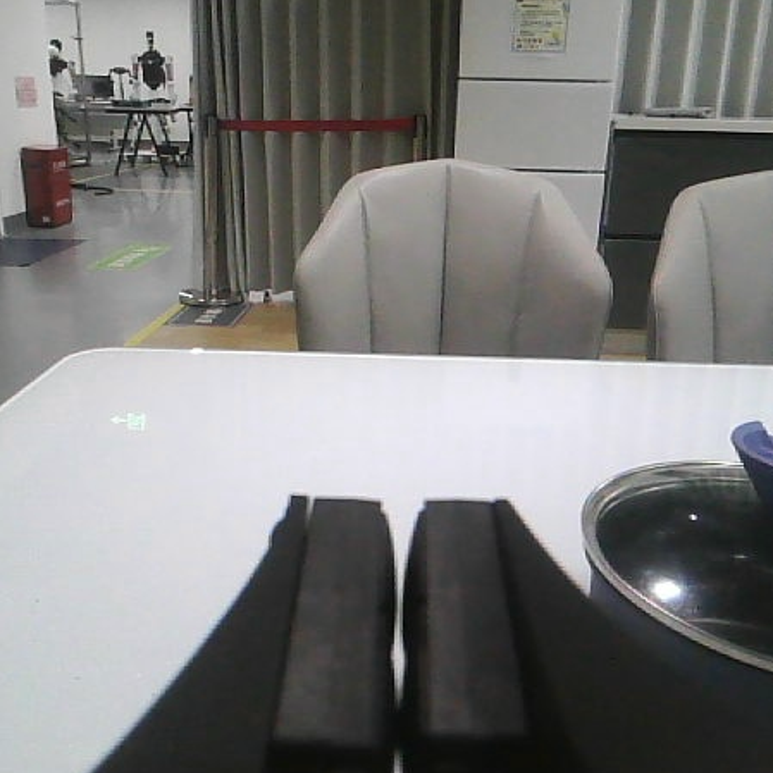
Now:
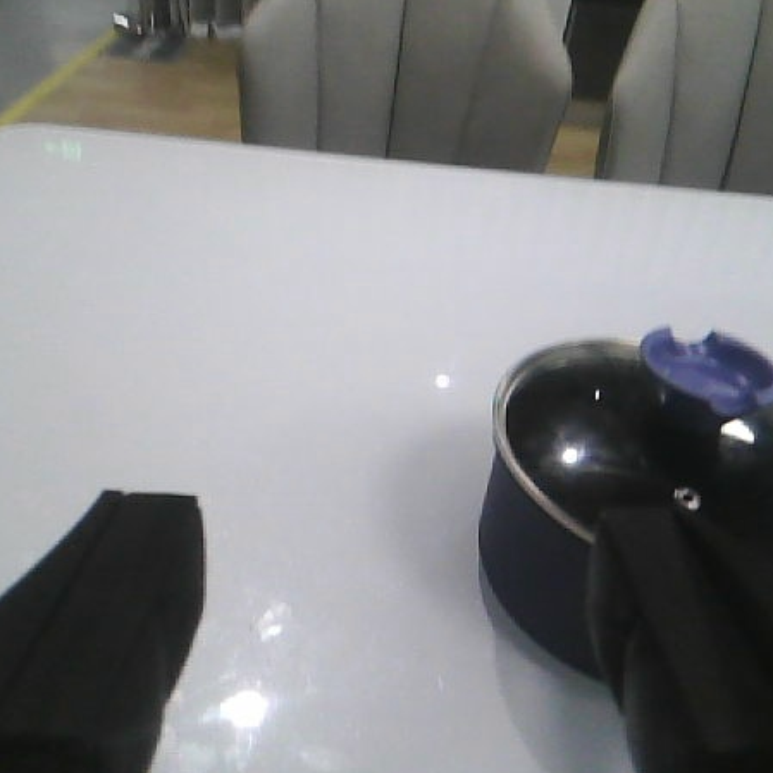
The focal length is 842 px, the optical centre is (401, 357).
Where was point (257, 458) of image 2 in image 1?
hidden
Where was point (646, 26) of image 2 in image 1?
[675, 231]
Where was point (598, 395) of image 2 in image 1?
[694, 517]
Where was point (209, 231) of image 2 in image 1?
[271, 422]
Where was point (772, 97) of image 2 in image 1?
out of view
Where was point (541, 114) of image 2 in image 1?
[585, 317]
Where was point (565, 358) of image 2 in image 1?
[653, 485]
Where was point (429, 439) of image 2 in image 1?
hidden
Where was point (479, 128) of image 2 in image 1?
[526, 336]
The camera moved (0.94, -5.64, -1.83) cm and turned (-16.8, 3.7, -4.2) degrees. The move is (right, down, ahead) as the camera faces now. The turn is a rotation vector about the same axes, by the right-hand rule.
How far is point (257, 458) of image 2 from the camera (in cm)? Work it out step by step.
In image 1: hidden, so can't triangulate
Depth: about 49.0 cm
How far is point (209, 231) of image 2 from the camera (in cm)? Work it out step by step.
In image 1: (271, 422)
Lens distortion: small
Corrected for the turn = (271, 422) rotated by (16.8, -3.7, 4.2) degrees = (215, 159)
Parallax in y = 159 - 231 = -72 px
Pixels from centre = 159 - 357 = -198 px
Depth = (focal length * move down - pixels from centre * move ahead) / parallax = (842 * (-5.64) - (-198) * (-1.83)) / (-72) = (-4748.88 - 362.34) / (-72) = -5111.22 / (-72) = 71.0 cm
